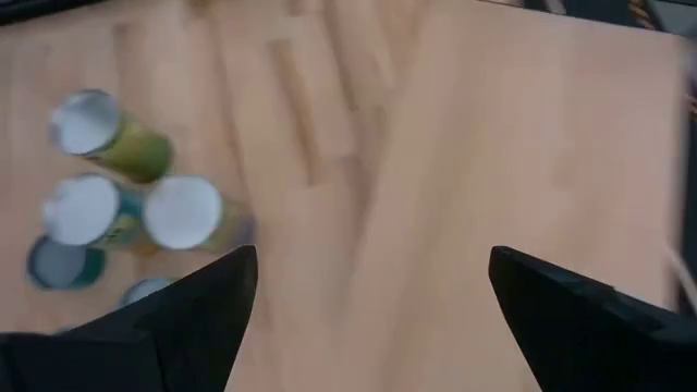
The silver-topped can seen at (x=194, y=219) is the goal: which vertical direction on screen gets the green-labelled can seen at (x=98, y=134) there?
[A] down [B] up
[A]
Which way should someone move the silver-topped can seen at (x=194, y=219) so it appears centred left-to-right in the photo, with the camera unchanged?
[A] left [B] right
[B]
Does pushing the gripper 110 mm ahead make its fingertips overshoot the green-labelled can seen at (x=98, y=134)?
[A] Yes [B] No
[B]
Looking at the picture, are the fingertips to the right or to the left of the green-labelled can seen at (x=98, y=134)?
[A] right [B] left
[A]
